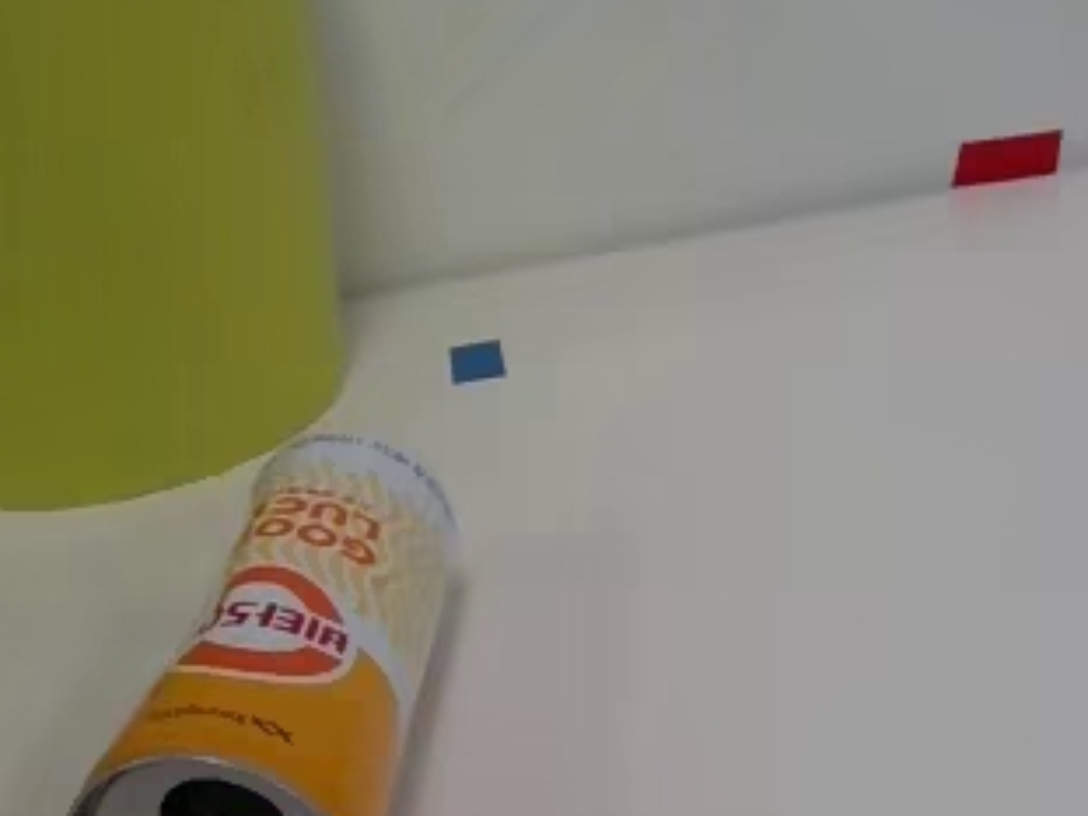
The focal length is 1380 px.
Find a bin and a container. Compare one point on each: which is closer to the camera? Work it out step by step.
Bin: pixel (22, 64), depth ≈ 37.5 cm
Container: pixel (271, 712), depth ≈ 23.1 cm
Depths: 23.1 < 37.5
Closer: container
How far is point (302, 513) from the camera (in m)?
0.288
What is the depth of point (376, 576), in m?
0.278
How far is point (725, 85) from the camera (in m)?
0.564
